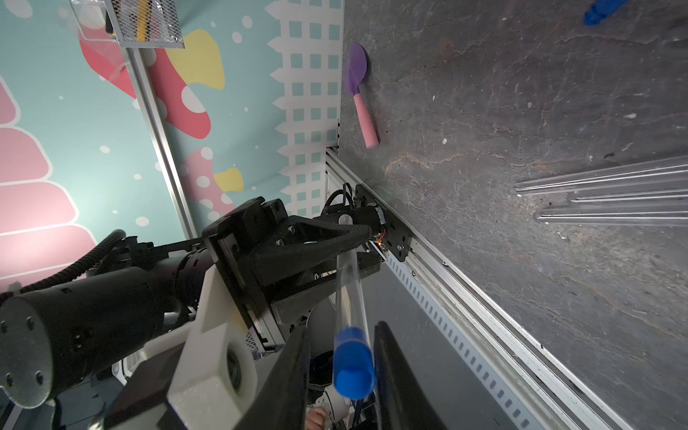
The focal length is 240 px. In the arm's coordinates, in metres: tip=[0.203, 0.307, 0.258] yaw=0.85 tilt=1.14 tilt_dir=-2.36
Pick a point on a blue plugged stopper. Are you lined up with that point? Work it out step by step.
Blue plugged stopper: pixel (361, 384)
Where the gripper would land if it went straight down: (627, 222)
Error right in the picture ≈ 0.020 m (as if seen from straight overhead; perspective puts the point's pixel left of the landing spot)
Error up in the picture ≈ 0.008 m (as if seen from straight overhead; perspective puts the point's pixel below the landing spot)
Picture right, in the arm's axes = (cos(yaw), sin(yaw)) = (cos(0.85), sin(0.85)) = (0.660, 0.751)
Picture up, in the arm's axes = (-sin(yaw), cos(yaw)) = (-0.751, 0.660)
Move = error right * picture right + error up * picture up = 0.020 * (0.660, 0.751) + 0.008 * (-0.751, 0.660) = (0.007, 0.020) m
New position = tip + move = (0.203, 0.307) + (0.007, 0.020) = (0.210, 0.327) m
Length of the move = sqrt(0.007^2 + 0.020^2) = 0.021 m
Lined up (within 0.02 m)? 0.021 >= 0.02, so no
